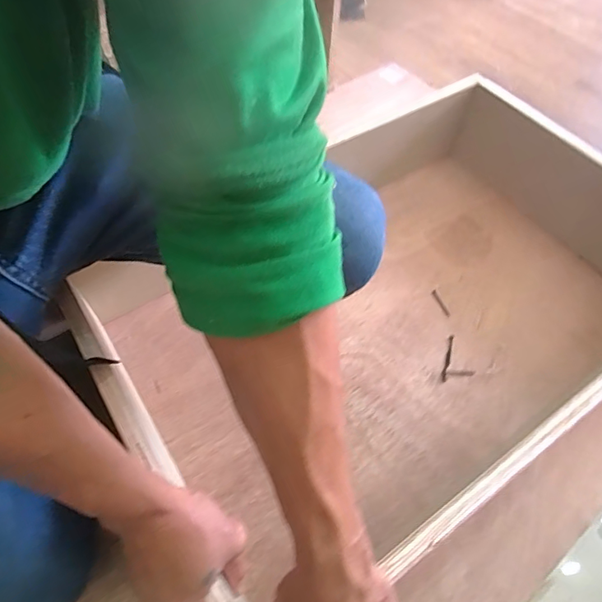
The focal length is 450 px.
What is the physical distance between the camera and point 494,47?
1.125 meters

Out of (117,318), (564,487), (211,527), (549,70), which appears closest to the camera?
(211,527)

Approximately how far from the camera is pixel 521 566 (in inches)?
20.03

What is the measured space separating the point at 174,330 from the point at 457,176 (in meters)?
0.566

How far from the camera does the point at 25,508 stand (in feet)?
1.315

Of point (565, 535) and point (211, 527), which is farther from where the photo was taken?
point (565, 535)

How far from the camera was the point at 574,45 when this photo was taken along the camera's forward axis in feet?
3.650

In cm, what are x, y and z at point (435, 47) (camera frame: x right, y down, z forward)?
(34.7, -65.4, 115.3)

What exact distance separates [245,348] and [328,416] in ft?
0.222

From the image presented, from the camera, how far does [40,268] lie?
0.394 metres

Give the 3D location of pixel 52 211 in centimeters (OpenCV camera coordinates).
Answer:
(-21.4, -7.7, 38.5)

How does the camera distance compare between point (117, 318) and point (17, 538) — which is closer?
point (17, 538)

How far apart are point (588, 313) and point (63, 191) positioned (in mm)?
718

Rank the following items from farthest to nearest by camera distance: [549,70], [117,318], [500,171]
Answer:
[549,70] → [500,171] → [117,318]

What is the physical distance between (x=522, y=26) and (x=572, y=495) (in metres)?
1.188

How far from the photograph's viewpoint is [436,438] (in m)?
0.579

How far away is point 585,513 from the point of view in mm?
542

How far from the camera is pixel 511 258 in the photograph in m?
0.736

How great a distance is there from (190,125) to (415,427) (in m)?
0.499

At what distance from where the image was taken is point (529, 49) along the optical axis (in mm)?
1128

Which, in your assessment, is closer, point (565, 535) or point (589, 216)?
point (565, 535)

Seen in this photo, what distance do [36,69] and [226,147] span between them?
102 mm

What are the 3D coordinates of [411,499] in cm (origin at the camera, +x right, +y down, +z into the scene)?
(13.4, 23.9, 54.0)
